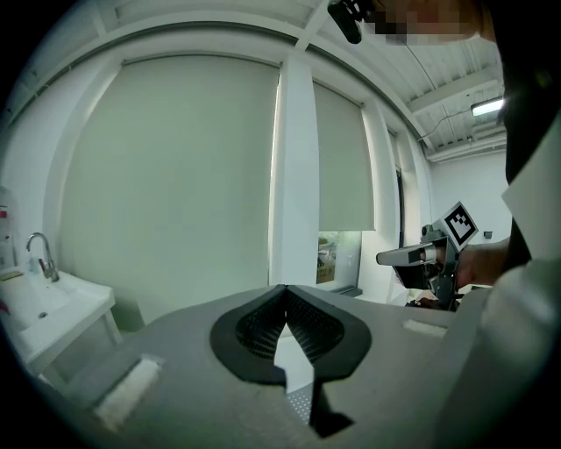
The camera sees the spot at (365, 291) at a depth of 1141 mm.
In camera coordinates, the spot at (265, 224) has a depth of 726 mm.
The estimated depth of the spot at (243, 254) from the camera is 680 mm.
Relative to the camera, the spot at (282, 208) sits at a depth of 612 mm.
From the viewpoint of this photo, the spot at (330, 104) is 925 mm away.
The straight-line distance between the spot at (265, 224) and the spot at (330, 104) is 1230 mm.
